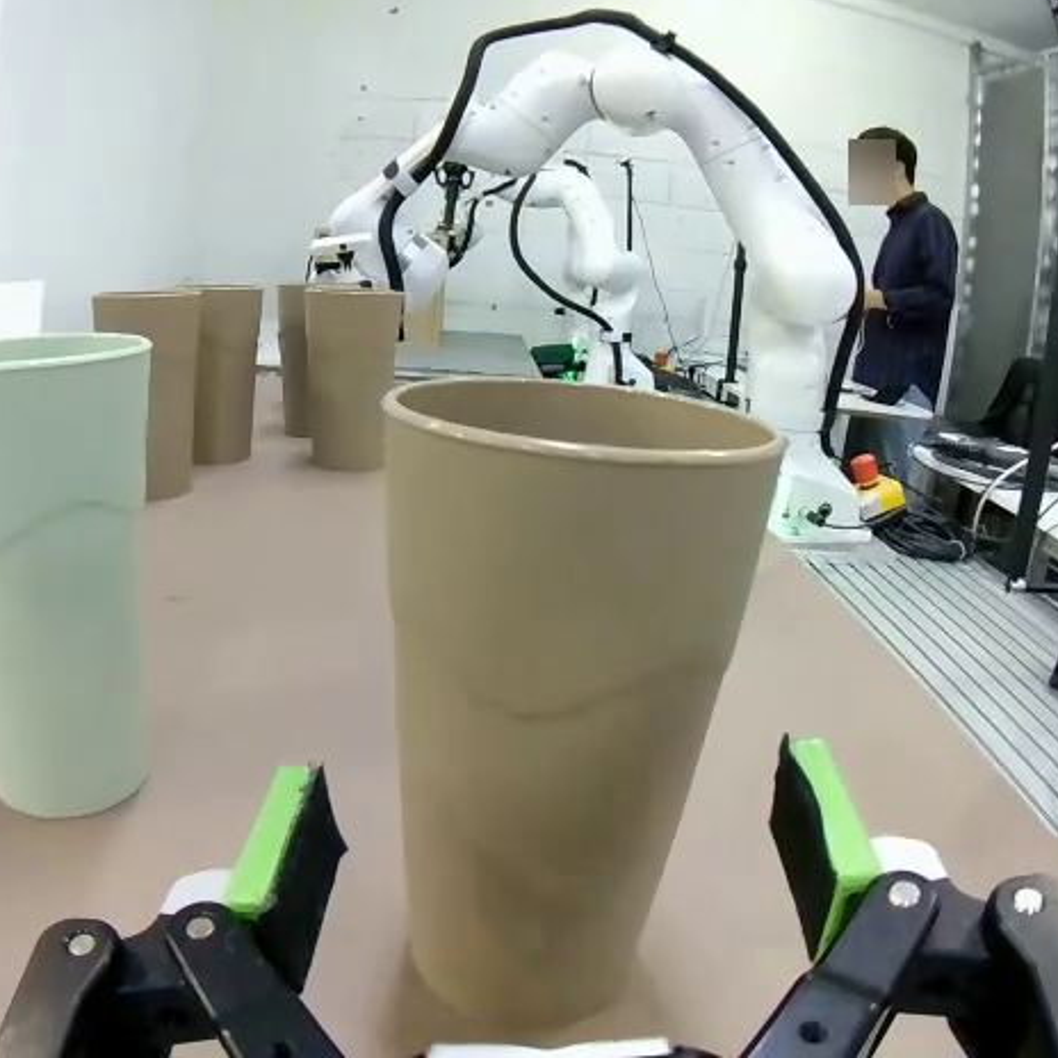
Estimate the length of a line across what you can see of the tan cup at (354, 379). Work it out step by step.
Physical span ≈ 7.3 cm
Edges: (311, 379), (393, 379)
Apparent span = 393 - 311 = 82 px
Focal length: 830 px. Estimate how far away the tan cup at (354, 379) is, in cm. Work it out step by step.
Depth = focal length * physical span / apparent span = 830 * 7.3 / 82 = 73.9 cm
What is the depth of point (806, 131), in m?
3.363
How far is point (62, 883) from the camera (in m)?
0.229
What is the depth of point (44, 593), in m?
0.231
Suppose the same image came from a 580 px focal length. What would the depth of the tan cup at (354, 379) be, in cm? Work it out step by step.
Depth = focal length * physical span / apparent span = 580 * 7.3 / 82 = 51.6 cm
